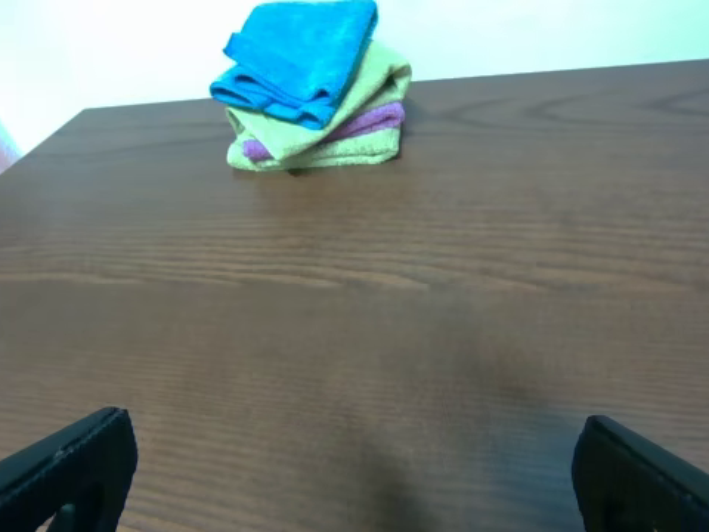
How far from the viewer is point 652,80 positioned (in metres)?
0.491

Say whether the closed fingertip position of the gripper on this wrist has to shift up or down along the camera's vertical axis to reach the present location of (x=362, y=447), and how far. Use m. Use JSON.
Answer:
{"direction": "down", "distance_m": 0.059}

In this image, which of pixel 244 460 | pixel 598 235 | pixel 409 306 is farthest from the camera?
pixel 598 235

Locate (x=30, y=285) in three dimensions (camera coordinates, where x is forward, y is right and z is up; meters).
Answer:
(0.390, -0.267, -0.016)

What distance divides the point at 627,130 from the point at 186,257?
400mm

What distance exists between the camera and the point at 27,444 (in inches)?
10.89

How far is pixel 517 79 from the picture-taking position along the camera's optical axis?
0.543 m

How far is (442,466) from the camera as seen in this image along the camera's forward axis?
0.233 metres

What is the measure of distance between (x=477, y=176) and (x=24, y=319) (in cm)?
37.8

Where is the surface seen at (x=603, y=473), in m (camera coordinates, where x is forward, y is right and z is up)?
(0.085, 0.044, -0.037)

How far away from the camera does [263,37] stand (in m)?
0.428

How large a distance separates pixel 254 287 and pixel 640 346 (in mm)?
248

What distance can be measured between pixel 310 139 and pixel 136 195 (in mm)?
193

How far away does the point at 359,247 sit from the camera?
365mm

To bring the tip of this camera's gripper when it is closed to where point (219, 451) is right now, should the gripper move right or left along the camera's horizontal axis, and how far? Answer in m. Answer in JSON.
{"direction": "left", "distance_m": 0.071}

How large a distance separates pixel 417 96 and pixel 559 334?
1.174 ft

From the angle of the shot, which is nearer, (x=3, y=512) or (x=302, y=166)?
(x=3, y=512)

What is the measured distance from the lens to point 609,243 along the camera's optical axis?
328 mm

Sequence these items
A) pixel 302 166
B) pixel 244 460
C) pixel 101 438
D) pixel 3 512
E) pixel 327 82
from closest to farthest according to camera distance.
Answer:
1. pixel 3 512
2. pixel 101 438
3. pixel 244 460
4. pixel 327 82
5. pixel 302 166

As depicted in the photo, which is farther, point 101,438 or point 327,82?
point 327,82

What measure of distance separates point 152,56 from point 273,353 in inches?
20.66

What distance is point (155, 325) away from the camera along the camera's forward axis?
1.096ft

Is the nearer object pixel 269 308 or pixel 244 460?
pixel 244 460

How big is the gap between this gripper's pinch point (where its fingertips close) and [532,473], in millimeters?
166

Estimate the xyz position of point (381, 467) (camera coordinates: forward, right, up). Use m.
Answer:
(0.236, 0.013, -0.100)

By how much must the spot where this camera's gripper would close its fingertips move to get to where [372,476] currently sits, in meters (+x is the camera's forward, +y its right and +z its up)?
(0.139, 0.011, -0.069)

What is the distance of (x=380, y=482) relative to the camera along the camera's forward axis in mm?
231
